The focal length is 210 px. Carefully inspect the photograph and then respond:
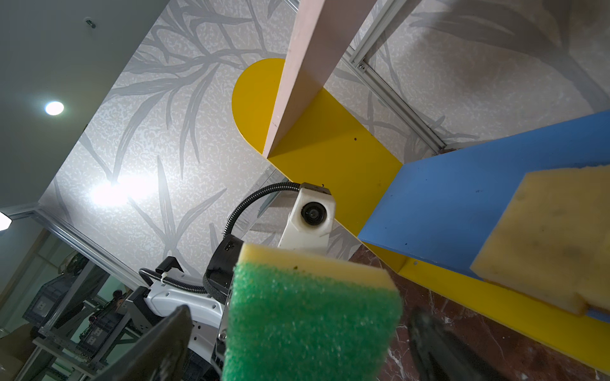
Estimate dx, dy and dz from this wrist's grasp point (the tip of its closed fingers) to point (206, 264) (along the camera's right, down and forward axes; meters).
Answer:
(-0.332, 0.199, 0.696)

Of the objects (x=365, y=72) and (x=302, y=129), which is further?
(x=365, y=72)

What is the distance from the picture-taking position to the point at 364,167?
49.3 cm

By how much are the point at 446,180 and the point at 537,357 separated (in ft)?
0.747

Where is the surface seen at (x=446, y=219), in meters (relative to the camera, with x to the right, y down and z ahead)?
(0.211, 0.036, 0.301)

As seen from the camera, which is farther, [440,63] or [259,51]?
[259,51]

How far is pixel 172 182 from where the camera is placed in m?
0.741

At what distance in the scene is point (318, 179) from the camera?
0.467 metres

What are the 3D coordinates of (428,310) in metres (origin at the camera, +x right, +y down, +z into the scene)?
(0.244, 0.206, 0.398)

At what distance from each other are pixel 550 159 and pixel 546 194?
73mm

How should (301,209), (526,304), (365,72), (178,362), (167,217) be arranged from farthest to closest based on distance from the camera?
(167,217) → (365,72) → (526,304) → (301,209) → (178,362)

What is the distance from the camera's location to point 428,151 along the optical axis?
2.469 feet

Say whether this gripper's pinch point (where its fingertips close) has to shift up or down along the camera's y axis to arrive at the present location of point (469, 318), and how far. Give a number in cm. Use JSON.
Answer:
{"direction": "down", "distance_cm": 13.5}

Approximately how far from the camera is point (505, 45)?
1.222ft

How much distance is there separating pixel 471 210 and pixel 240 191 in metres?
0.637

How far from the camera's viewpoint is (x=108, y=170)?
728 mm

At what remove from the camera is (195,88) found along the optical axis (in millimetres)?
699

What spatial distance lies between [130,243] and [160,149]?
34.1 centimetres

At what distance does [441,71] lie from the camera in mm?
509

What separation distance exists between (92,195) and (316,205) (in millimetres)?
911

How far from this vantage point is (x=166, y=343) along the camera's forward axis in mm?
75

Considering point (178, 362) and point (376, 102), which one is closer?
point (178, 362)

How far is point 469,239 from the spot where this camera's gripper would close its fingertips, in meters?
0.261

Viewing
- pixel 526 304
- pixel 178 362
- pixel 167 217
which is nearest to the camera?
pixel 178 362

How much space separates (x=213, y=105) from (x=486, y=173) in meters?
0.721

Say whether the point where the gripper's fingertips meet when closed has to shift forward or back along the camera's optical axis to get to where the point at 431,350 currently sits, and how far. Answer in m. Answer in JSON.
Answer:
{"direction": "back", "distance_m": 0.017}

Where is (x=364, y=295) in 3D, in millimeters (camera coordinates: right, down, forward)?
(27, 39, 86)
